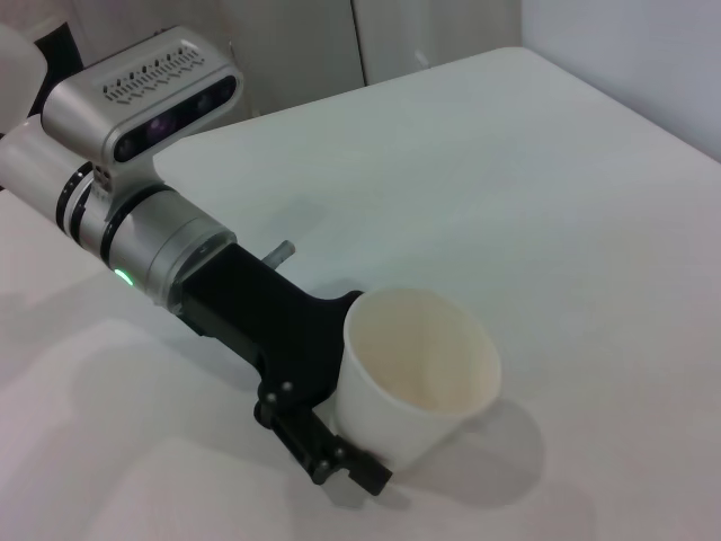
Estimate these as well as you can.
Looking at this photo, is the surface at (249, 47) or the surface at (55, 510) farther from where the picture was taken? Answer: The surface at (249, 47).
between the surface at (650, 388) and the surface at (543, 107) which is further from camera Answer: The surface at (543, 107).
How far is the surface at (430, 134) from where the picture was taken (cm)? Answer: About 68.6 cm.
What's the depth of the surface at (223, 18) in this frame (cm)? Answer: About 154.0 cm.
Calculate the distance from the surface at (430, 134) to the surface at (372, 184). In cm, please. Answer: About 10.2 cm.
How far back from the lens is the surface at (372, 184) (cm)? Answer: About 62.5 cm.
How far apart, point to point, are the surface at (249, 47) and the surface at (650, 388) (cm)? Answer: About 139.4 cm.
